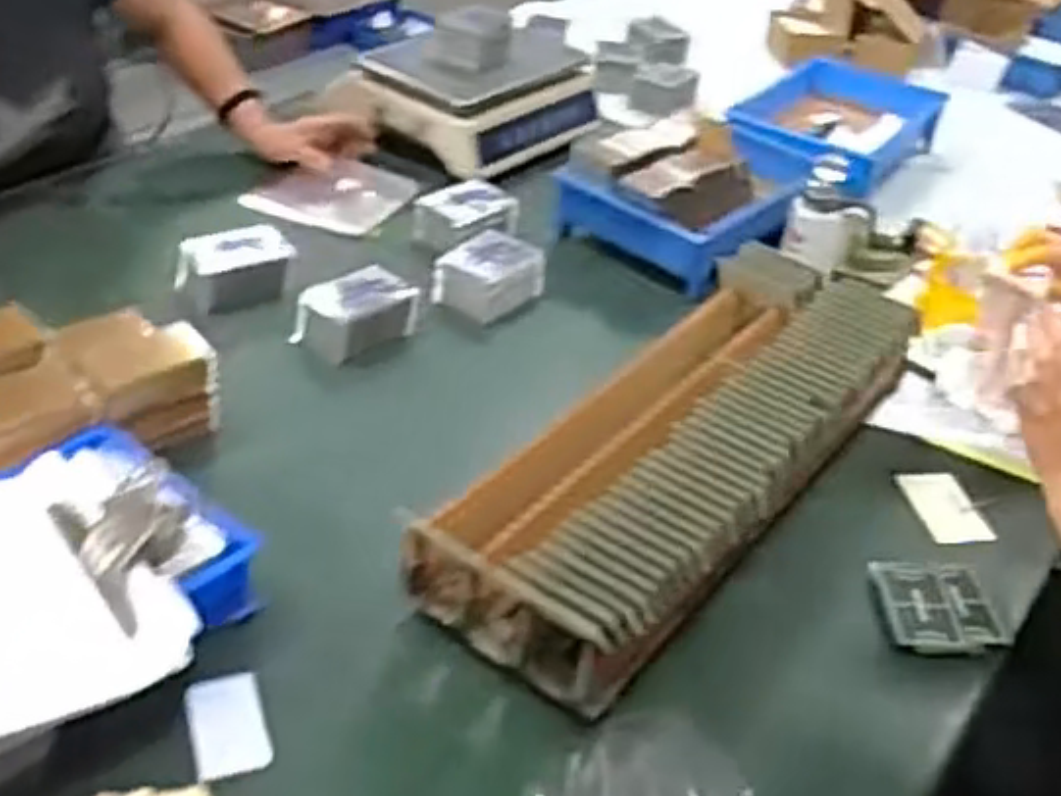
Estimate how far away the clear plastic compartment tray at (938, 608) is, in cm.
95.0
